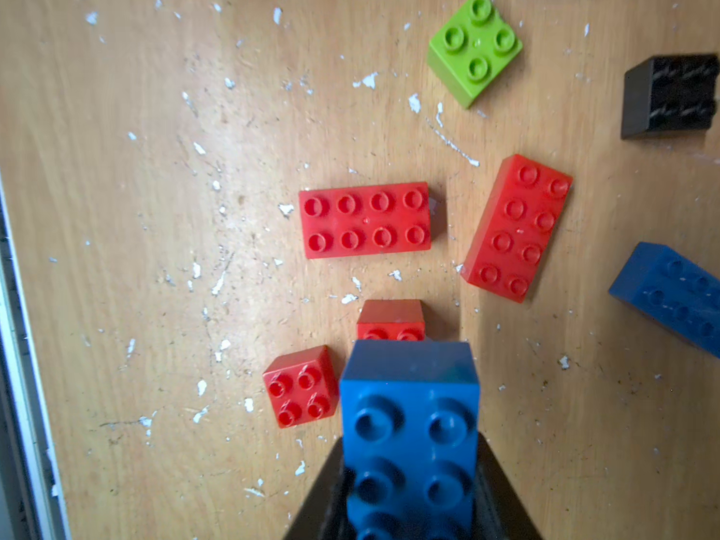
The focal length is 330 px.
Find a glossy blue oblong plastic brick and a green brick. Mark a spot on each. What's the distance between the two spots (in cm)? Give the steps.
Glossy blue oblong plastic brick: pixel (661, 283), depth ≈ 16.4 cm
Green brick: pixel (471, 49), depth ≈ 14.9 cm
Gap in the image plane ≈ 14.1 cm
Depth gap = 16.4 - 14.9 = 1.5 cm
Straight-line distance = √(gap in the image plane² + depth gap²) = √(14.1² + 1.5²) = 14.2 cm
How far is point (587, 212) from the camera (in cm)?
17.7
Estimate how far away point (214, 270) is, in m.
0.18
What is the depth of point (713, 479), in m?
0.20
